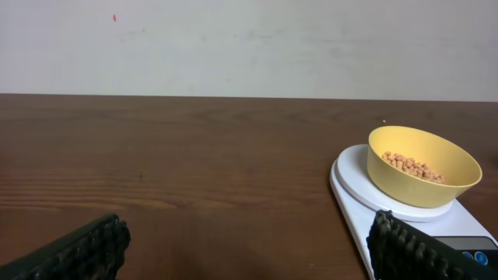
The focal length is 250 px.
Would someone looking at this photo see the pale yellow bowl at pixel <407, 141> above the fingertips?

yes

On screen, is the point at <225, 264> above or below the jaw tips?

below

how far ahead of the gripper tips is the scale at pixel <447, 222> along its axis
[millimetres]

about 145 millimetres

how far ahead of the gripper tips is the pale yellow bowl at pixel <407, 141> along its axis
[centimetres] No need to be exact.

about 24 centimetres

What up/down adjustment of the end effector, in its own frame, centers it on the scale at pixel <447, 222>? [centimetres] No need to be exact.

14 centimetres down

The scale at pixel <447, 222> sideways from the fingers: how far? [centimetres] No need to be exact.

22 centimetres right

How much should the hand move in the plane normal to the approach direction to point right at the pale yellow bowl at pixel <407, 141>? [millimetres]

216 millimetres right, 81 millimetres down

